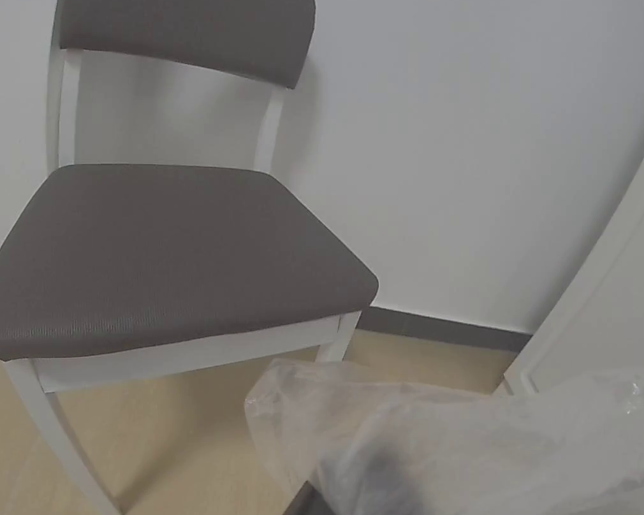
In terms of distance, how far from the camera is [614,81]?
1.941 feet

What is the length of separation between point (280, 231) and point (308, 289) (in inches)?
4.36

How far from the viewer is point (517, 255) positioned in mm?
856

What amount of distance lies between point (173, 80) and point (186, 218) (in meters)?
0.446

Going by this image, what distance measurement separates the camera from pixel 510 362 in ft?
3.273

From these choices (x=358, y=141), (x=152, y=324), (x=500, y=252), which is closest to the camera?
(x=152, y=324)

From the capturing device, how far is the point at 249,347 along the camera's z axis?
0.333m

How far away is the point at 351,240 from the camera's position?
830mm

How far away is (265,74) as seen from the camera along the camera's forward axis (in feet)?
1.680

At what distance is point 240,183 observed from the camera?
0.505 m

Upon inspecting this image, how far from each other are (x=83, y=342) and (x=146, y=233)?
14.5 cm

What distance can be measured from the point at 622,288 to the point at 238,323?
2.312 feet

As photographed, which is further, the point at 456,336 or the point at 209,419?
the point at 456,336

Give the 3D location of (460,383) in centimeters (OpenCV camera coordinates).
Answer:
(39.5, 36.3, 85.8)

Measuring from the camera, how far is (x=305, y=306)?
12.09 inches

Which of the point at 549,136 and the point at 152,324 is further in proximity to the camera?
the point at 549,136

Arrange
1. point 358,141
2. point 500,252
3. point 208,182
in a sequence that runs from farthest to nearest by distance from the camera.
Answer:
point 500,252
point 358,141
point 208,182

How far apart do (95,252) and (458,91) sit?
0.722 m

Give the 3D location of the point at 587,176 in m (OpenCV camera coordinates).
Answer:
(0.723, -0.235, 0.727)

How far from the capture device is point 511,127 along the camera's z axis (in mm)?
679

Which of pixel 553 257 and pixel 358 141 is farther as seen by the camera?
pixel 553 257

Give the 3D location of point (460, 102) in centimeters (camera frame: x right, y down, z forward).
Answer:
(30.1, -34.9, 65.9)

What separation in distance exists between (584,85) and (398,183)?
544mm
